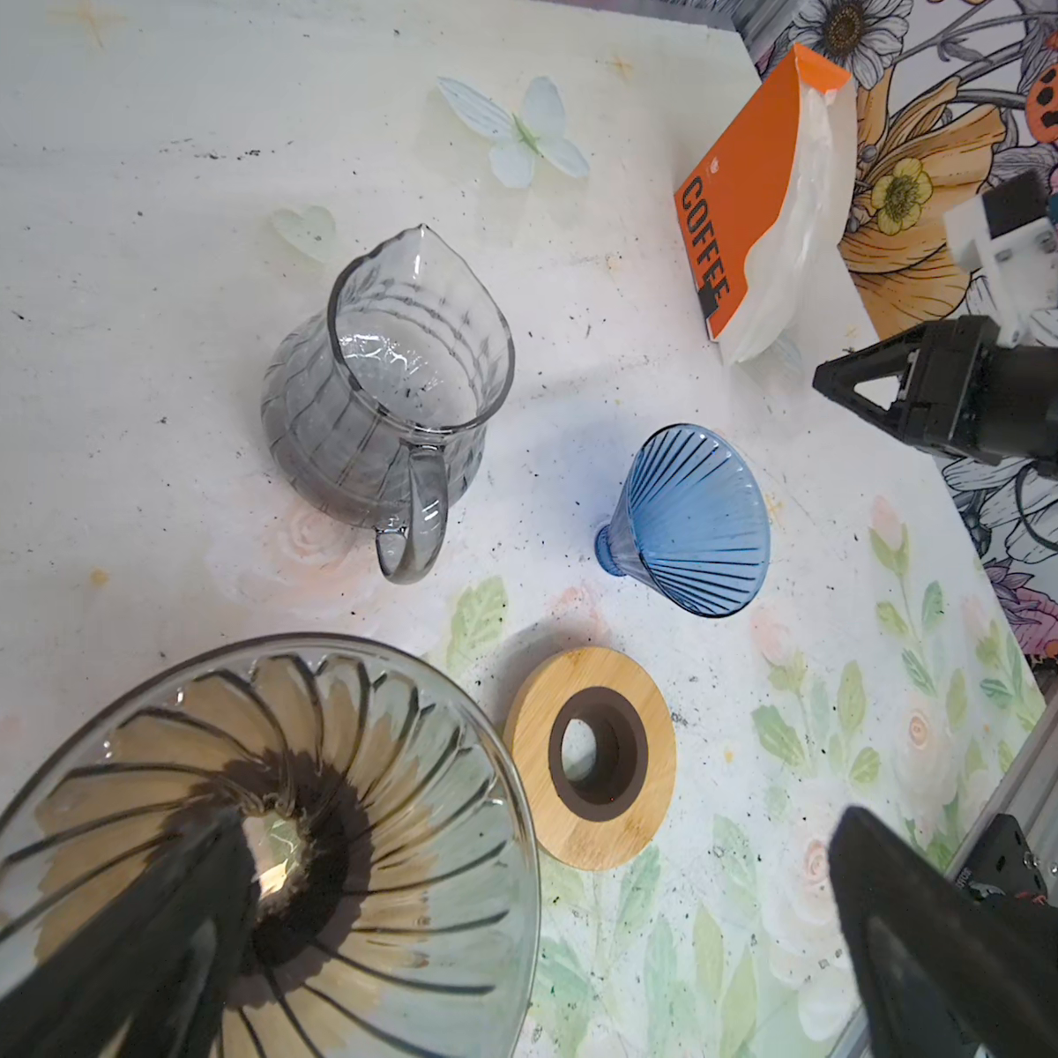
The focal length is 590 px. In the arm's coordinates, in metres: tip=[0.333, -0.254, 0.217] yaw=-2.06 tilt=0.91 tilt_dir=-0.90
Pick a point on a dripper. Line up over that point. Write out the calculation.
Dripper: at (378, 733)
Spot straight below the gripper: (412, 808)
Gap right in the picture ≈ -0.012 m
Gap up in the picture ≈ 0.018 m
Picture right, in the arm's axes = (cos(yaw), sin(yaw)) = (cos(-2.06), sin(-2.06)) = (-0.470, -0.883)
Picture up, in the arm's axes = (-sin(yaw), cos(yaw)) = (0.883, -0.470)
Move = gap right * picture right + gap up * picture up = -0.012 * (-0.470, -0.883) + 0.018 * (0.883, -0.470) = (0.022, 0.002) m
Target = tip + move = (0.333, -0.254) + (0.022, 0.002) = (0.355, -0.252) m
Distance to move = sqrt(0.022^2 + 0.002^2) = 0.022 m
Lined up before moving (within 0.02 m)? 0.022 >= 0.02, so no
